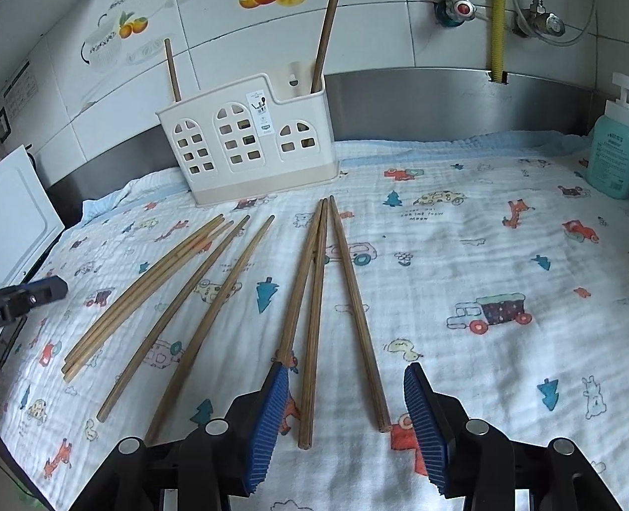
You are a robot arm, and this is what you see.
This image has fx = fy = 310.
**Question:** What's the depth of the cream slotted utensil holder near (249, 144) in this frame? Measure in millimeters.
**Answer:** That's 323 mm.

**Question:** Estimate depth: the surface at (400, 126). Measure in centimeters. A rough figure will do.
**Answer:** About 41 cm from the camera.

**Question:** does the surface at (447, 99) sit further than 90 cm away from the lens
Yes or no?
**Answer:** No.

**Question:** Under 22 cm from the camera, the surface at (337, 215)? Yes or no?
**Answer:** No.

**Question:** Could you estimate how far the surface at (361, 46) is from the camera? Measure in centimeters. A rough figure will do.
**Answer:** About 36 cm from the camera.

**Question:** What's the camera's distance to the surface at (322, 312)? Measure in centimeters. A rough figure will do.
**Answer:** Around 20 cm.

